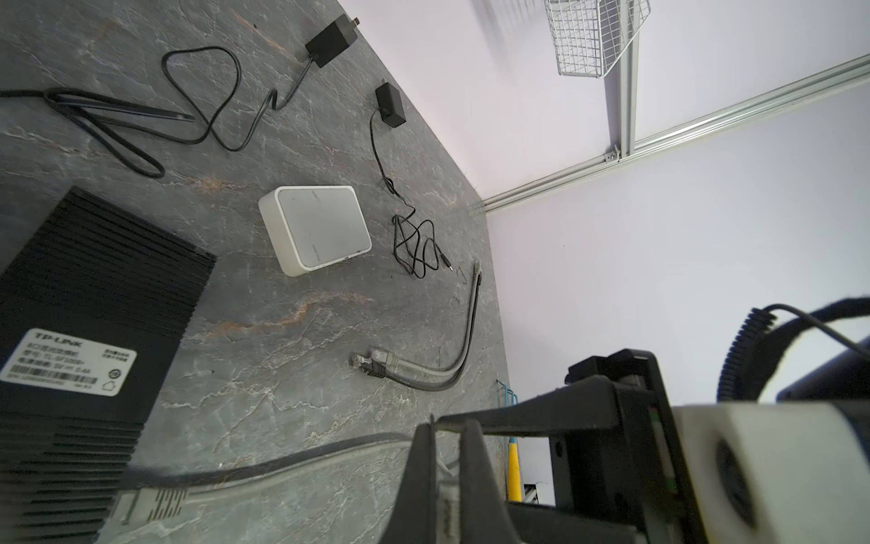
The distance from the gripper fingertips to the white box at pixel [312, 218] is what in cm? Just the number. 23.3
